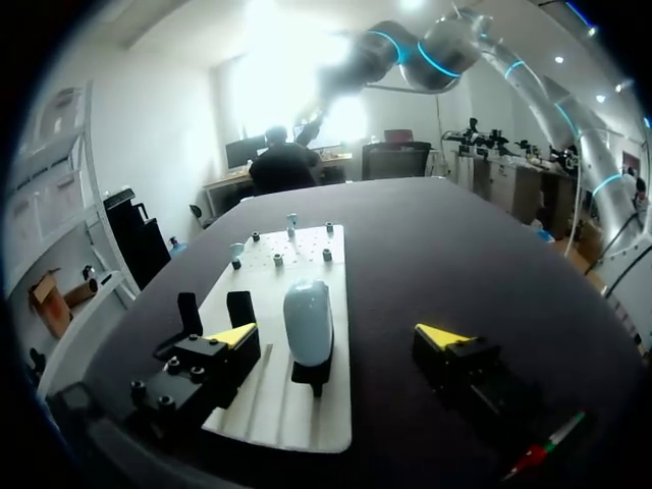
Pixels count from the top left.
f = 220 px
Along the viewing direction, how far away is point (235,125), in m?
2.310 meters
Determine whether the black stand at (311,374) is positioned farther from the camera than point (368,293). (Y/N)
N
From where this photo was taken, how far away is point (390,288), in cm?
20.2 centimeters
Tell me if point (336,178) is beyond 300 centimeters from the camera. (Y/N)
N
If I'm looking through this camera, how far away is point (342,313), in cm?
17.3 centimeters
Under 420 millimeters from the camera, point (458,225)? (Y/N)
Y
